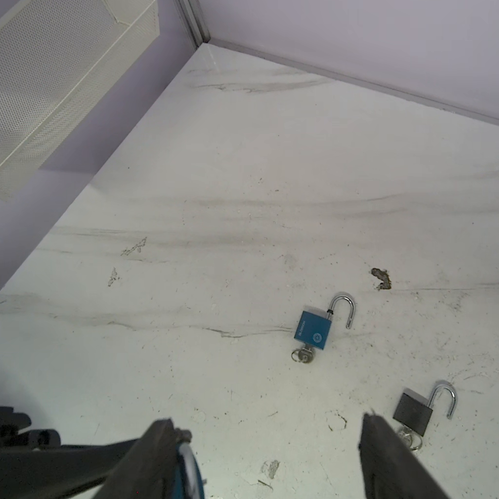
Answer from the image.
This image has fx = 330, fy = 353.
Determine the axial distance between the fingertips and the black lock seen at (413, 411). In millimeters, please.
175 mm or so.
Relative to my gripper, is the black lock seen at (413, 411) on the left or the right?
right
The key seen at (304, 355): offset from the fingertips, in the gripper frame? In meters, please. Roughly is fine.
The TCP reaches the key seen at (304, 355) after a tool-frame translation of 0.05 m to the right, 0.20 m down and 0.24 m forward.
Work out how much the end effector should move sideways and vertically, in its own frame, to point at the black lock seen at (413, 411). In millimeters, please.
The gripper should go 162 mm to the right and 218 mm down.
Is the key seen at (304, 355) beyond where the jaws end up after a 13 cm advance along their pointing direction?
Yes
